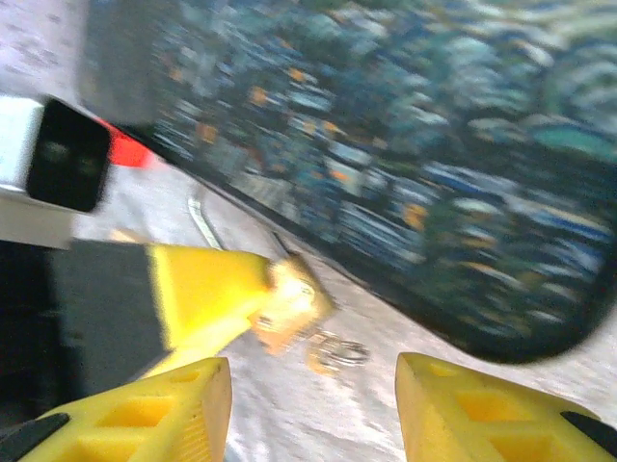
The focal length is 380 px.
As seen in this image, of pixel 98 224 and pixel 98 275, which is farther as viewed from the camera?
pixel 98 224

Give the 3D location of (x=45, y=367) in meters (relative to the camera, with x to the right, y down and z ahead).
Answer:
(-0.083, 0.043, 0.117)

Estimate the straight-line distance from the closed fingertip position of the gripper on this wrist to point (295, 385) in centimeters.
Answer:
11.8

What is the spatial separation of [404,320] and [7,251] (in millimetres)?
153

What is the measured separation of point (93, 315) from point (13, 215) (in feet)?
0.19

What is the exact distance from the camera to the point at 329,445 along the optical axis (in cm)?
17.5

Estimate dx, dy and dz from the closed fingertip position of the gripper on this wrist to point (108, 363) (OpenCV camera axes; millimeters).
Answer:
(-63, 5, 20)

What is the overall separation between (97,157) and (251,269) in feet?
0.29

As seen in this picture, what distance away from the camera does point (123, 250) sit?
0.12 metres

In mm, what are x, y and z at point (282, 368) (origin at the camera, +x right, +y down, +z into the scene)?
(-15, 77, 209)

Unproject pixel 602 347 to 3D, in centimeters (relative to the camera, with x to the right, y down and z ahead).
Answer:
(8.5, 3.4, 10.9)

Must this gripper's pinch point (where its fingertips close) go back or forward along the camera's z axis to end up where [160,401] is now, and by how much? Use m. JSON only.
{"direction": "back", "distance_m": 0.023}

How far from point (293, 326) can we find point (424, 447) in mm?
61

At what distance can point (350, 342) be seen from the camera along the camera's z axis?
176 mm

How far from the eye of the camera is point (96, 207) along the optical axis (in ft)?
0.51

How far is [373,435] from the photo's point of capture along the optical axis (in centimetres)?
16.6

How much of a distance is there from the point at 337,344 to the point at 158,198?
0.726 feet

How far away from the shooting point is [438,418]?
6.5cm

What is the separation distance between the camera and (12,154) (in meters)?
0.14

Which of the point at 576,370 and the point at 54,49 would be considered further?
the point at 54,49

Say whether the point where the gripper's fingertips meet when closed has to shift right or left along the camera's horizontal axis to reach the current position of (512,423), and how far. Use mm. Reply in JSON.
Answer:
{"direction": "right", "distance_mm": 31}

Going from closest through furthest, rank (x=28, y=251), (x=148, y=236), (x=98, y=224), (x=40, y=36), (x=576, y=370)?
(x=576, y=370)
(x=28, y=251)
(x=148, y=236)
(x=98, y=224)
(x=40, y=36)

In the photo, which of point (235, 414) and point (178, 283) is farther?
point (235, 414)

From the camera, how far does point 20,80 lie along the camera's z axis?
52.3 cm

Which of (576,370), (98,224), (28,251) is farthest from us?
(98,224)

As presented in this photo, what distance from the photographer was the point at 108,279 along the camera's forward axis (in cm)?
11.8

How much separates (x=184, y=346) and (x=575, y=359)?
119 millimetres
